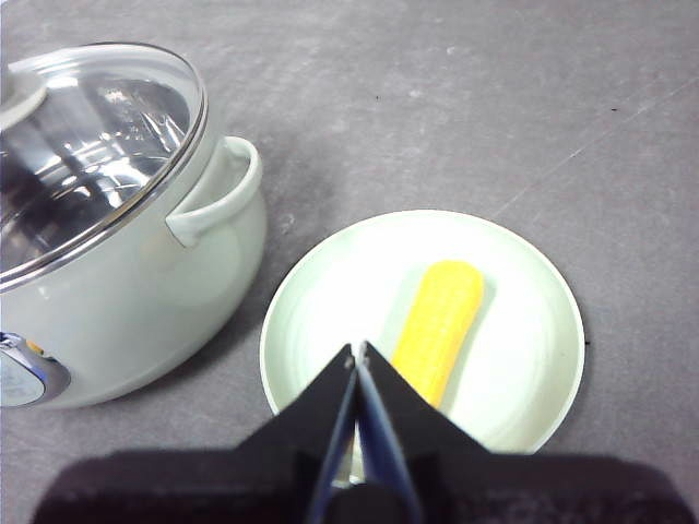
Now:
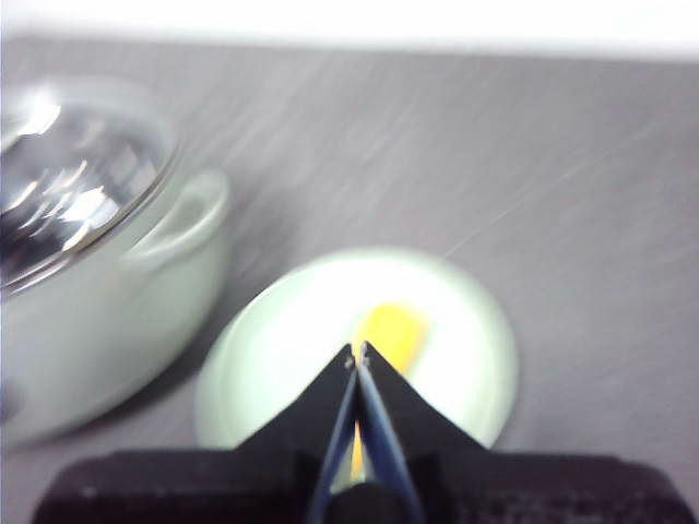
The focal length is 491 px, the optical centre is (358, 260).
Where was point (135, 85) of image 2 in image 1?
[158, 40]
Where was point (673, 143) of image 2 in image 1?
out of view
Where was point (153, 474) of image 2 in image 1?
on the gripper
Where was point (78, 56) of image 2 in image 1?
[98, 12]
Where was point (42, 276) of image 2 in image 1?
[76, 248]
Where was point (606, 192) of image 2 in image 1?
[678, 135]
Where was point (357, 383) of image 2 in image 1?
on the gripper
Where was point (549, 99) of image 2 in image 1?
[608, 32]
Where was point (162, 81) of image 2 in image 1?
[185, 33]
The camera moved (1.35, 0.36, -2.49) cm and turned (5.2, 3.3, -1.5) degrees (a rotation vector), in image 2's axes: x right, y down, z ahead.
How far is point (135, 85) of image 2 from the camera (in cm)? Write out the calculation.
In image 1: (158, 40)
Lens distortion: small
Corrected for the turn = (158, 40) rotated by (-5.2, -3.3, 1.5) degrees = (137, 82)
Shift in y = 82 − 85 = -3 px, too small to triangulate
Estimated depth ≈ 70.8 cm
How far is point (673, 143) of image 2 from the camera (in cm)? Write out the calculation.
In image 1: out of view, so can't triangulate
Estimated depth ≈ 49.3 cm
